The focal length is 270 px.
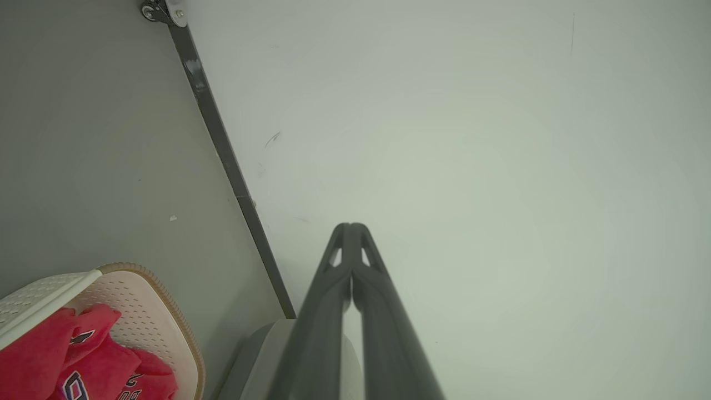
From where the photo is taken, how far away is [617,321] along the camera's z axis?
52.2cm

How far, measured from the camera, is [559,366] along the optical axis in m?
0.597

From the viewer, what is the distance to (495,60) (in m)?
0.386

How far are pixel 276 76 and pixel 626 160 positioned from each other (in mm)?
585

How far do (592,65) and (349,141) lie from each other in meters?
0.376

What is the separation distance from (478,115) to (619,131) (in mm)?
210

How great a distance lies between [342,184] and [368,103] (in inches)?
6.34

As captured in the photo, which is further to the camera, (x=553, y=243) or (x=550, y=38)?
(x=553, y=243)

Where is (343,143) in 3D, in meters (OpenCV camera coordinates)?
(-0.021, -0.090, 0.495)

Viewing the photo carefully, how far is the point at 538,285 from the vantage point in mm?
518

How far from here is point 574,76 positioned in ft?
1.227

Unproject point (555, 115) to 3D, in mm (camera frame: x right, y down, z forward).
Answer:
(297, -116, 396)

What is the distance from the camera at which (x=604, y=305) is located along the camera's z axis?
51.1 cm

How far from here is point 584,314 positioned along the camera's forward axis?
1.720 feet

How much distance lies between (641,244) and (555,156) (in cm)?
24.1

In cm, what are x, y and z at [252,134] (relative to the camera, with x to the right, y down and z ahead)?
(-20.3, -11.6, 53.8)

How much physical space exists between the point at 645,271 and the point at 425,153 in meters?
0.464

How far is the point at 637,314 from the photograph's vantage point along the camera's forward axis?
0.509 m

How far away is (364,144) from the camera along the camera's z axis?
486 millimetres
